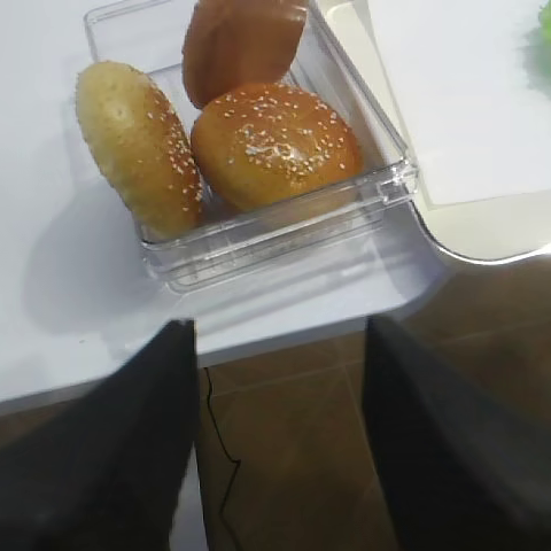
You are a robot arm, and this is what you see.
Tell me the width of the bun seen at column 136, row 138 in the real world. In millimeters, please. Leave out the unit.
43
The bun seen at column 136, row 138 — real length (millimeters)? Leave out the unit.
83
Can you tell how far the bun seen at column 136, row 138 is from the camera (millimeters)? Leave out the unit.
238
